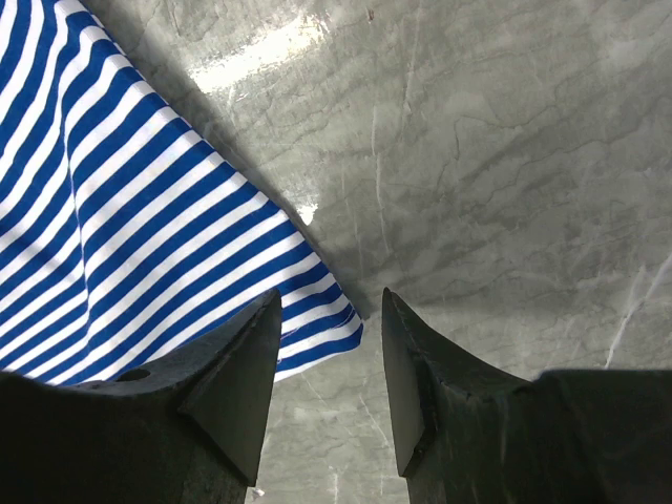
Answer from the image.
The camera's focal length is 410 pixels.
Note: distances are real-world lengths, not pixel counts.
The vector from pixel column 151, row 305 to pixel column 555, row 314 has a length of 15.5 cm.
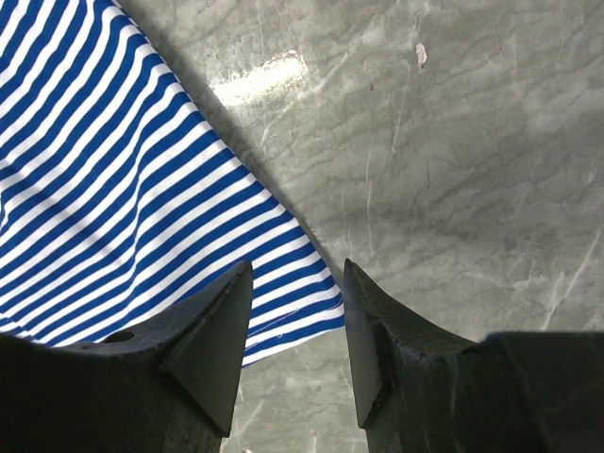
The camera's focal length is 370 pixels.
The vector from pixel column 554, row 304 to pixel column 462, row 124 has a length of 9.1 cm.
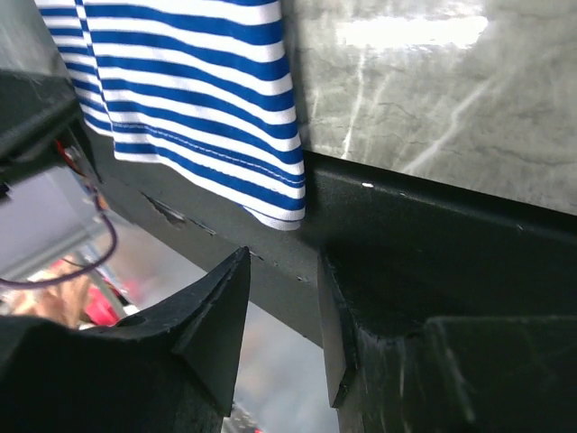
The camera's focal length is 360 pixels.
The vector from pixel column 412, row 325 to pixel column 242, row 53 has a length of 8.8 cm.
